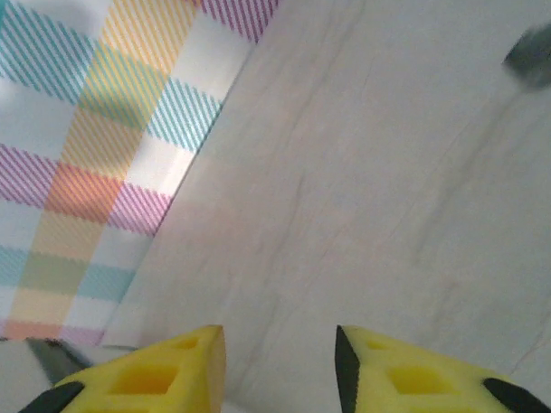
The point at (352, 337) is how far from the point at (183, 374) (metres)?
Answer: 0.038 m
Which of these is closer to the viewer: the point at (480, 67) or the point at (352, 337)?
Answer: The point at (352, 337)
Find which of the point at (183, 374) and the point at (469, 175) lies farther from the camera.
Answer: The point at (469, 175)
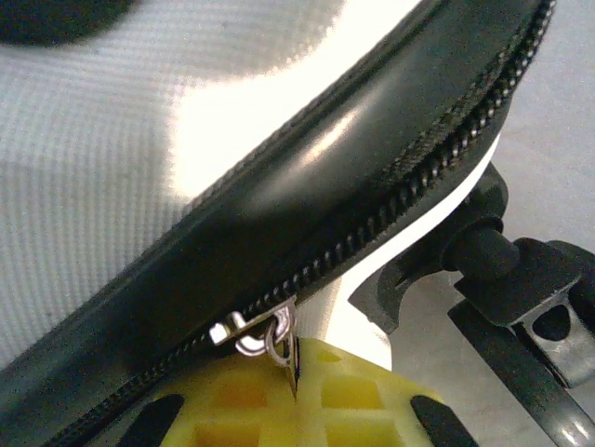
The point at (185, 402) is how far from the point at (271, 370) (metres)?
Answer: 0.018 m
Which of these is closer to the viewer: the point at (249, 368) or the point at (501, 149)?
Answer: The point at (249, 368)
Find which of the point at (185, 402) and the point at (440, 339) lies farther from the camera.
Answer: The point at (440, 339)
